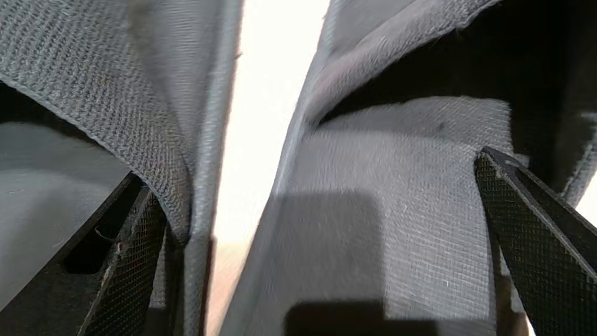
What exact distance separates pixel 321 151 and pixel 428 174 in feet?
0.106

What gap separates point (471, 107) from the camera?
11.0 cm

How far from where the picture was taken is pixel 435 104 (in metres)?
0.113

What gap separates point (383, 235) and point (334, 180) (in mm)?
20

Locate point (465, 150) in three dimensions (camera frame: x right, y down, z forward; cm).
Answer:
(4.9, -0.5, 11.2)

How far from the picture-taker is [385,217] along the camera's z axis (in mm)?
107

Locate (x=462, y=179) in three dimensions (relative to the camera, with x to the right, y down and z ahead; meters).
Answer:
(0.047, 0.003, 0.109)

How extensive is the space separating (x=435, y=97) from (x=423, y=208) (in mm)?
33

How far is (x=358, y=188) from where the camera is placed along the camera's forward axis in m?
0.109

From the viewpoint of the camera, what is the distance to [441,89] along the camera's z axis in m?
0.111

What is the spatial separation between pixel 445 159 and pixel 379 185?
0.070 feet

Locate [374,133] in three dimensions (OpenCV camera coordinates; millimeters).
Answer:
(22, -10, 112)

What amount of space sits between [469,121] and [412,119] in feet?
0.054

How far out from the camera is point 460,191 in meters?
0.108

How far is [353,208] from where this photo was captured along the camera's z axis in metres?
0.107

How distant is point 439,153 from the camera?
0.113m

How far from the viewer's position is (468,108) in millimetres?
111
